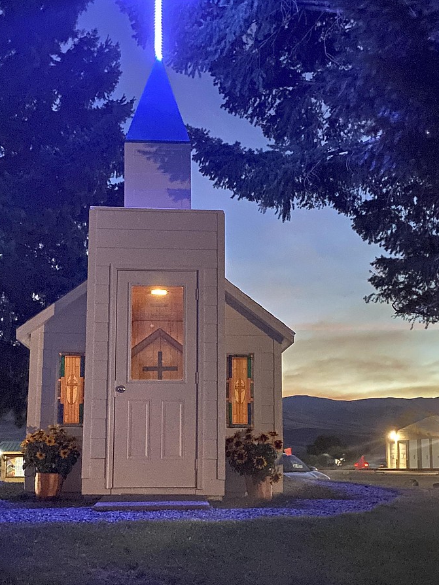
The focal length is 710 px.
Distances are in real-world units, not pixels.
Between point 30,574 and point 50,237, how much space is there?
14.2 metres

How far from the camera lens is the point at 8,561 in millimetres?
4822

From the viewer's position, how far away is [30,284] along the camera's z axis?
17.1 metres

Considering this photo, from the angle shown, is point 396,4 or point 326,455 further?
point 326,455

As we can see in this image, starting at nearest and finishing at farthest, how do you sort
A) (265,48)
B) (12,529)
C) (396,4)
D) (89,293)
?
(12,529) < (89,293) < (396,4) < (265,48)

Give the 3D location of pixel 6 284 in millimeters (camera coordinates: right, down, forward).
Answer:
(-5052, -186, 16779)

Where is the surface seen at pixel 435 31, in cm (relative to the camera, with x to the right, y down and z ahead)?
(298, -360, 1028)

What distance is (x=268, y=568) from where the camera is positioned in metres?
4.93

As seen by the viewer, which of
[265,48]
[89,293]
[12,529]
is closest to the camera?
[12,529]

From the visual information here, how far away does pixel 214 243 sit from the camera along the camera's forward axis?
8748 millimetres

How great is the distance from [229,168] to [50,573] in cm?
1065

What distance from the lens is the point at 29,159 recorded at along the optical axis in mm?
19036

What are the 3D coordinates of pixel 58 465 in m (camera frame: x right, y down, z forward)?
(-2.05, 2.20, 8.85)

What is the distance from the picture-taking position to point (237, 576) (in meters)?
4.70

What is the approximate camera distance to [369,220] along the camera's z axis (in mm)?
15217

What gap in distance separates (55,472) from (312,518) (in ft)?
12.2

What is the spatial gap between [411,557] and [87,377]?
14.0ft

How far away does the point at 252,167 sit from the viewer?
1414 centimetres

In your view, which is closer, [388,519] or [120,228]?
[388,519]

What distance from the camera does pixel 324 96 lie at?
13.4 metres

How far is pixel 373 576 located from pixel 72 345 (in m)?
6.07

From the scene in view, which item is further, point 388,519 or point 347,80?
point 347,80

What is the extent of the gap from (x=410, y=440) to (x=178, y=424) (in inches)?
1202
